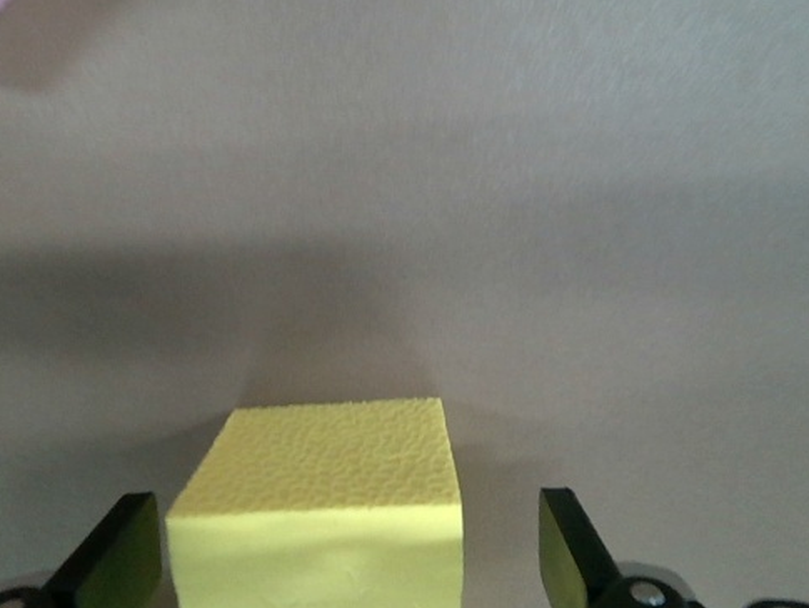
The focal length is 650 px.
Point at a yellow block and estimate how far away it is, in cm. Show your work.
Position in the image: (316, 523)
Edge pixels: (167, 534), (461, 530)
Size in pixels = √((461 - 167)² + (534 - 530)²) = 294 px
Real size ≈ 5.8 cm
Distance = focal length × real size / size in pixels = 650 × 5.8 / 294 = 12.8 cm
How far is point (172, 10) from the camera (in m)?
0.17
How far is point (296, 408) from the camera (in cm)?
18.3
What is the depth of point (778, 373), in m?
0.18
